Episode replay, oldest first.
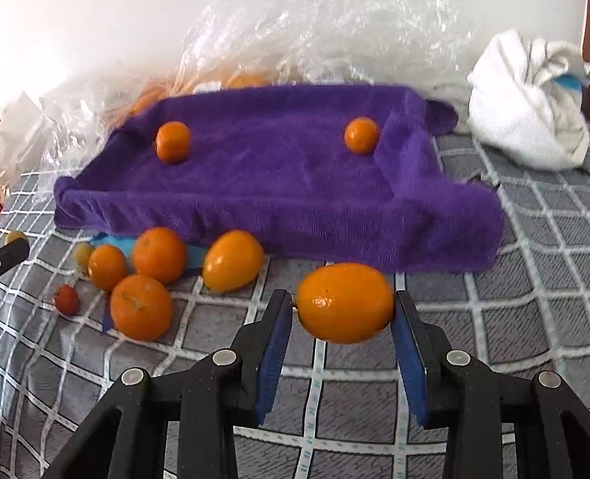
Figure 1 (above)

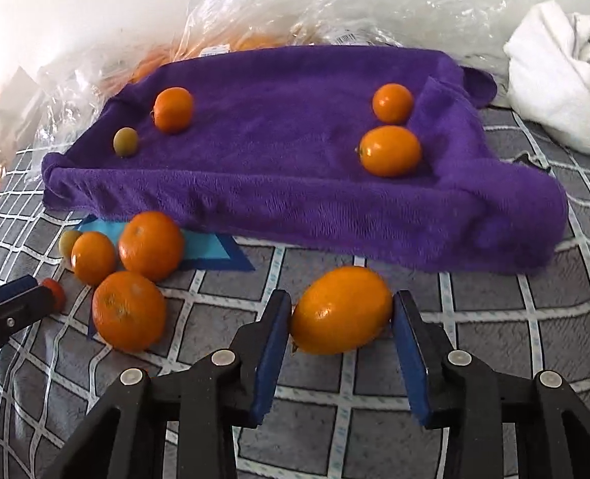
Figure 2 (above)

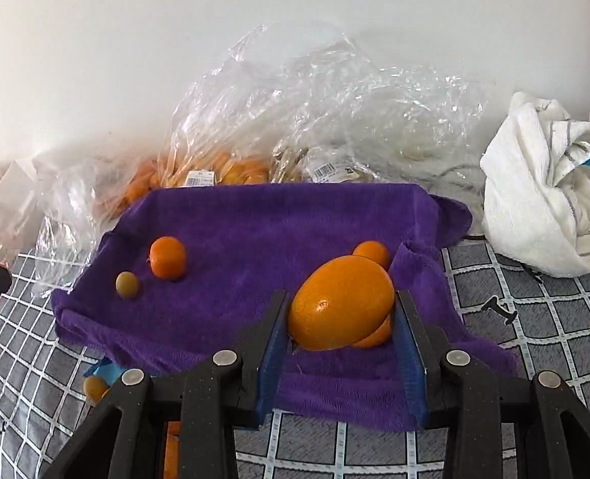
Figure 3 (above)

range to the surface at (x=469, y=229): 26.7 cm
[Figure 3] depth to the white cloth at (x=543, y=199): 18.8 cm
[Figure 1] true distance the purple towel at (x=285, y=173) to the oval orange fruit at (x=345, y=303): 17.6 cm
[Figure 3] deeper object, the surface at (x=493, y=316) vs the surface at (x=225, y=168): The surface at (x=225, y=168)
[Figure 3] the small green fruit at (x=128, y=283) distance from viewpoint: 27.8 cm
